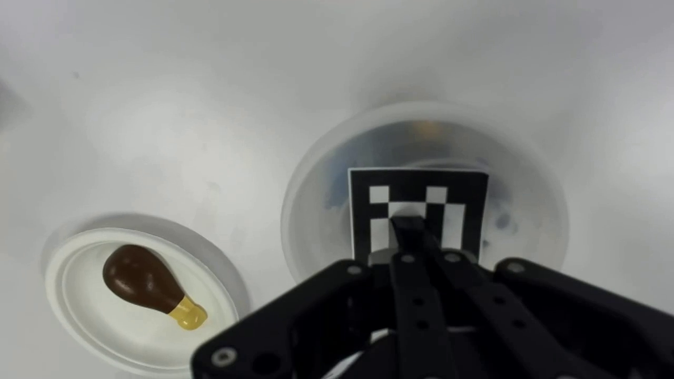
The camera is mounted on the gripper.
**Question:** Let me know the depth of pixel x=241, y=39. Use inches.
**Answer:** approximately 8.3 in

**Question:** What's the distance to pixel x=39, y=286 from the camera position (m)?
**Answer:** approximately 0.318 m

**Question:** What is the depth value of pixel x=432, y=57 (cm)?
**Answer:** approximately 20.4 cm

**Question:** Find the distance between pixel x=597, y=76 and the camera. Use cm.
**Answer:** approximately 19.8 cm

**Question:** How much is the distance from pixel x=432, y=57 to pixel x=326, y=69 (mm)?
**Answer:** approximately 57 mm

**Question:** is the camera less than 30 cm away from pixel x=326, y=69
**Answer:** yep

